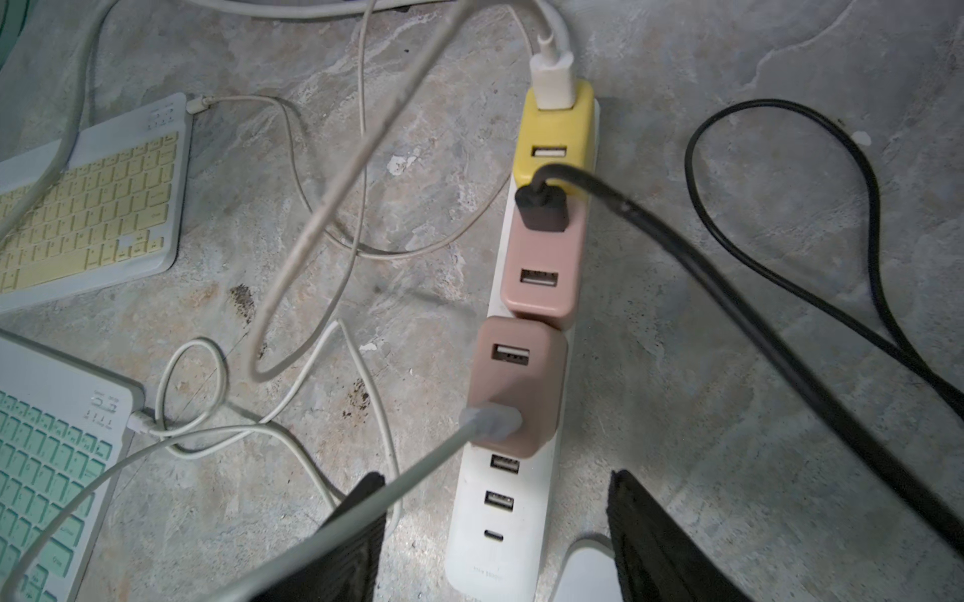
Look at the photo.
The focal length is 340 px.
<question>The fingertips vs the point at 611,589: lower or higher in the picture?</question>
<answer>higher</answer>
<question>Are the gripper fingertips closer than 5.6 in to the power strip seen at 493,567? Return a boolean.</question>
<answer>true</answer>
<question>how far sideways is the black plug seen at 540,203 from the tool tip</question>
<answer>0.6 in to the right</answer>
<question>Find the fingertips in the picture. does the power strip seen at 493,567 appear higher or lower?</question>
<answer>lower</answer>
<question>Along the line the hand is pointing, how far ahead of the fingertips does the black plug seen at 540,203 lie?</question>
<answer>about 1.6 in</answer>
